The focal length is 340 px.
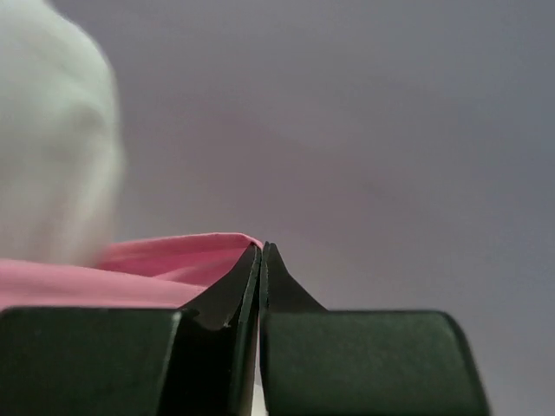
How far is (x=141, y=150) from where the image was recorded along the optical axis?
43.8cm

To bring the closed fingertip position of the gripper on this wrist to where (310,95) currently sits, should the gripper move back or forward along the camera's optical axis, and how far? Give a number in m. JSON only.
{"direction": "forward", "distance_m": 0.187}

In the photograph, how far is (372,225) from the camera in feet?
1.27

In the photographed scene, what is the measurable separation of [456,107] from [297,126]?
0.15 metres

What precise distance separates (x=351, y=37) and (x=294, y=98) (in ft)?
0.25

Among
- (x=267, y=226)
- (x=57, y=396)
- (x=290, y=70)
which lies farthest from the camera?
(x=267, y=226)

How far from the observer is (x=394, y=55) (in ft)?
0.97

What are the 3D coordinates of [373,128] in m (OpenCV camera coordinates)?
(0.094, -0.083, 0.332)

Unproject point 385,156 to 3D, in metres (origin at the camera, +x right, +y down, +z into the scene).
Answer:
(0.109, -0.057, 0.342)

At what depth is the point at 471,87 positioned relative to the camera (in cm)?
28.9

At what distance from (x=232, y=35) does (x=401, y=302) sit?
363mm

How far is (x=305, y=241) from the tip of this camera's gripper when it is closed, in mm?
282

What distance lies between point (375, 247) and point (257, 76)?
231 mm

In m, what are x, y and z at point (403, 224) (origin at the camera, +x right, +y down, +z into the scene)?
(0.138, 0.012, 0.372)

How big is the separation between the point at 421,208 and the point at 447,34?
0.16 meters

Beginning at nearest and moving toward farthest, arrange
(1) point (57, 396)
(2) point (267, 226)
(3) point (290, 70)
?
(1) point (57, 396) < (3) point (290, 70) < (2) point (267, 226)

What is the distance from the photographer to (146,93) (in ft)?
1.29

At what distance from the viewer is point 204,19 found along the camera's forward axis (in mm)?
333

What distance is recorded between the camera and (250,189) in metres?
0.41

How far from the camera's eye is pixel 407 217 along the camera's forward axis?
36.6 centimetres

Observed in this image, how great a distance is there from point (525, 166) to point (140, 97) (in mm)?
409

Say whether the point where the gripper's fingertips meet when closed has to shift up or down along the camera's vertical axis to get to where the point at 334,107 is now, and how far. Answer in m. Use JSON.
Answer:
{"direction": "up", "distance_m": 0.121}

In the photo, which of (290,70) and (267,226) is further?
(267,226)

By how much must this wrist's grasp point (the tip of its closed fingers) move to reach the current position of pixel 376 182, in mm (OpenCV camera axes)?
(111, -49, 209)

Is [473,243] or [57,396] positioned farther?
[473,243]

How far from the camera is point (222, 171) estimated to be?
415mm

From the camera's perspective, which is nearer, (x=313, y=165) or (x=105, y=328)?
(x=105, y=328)
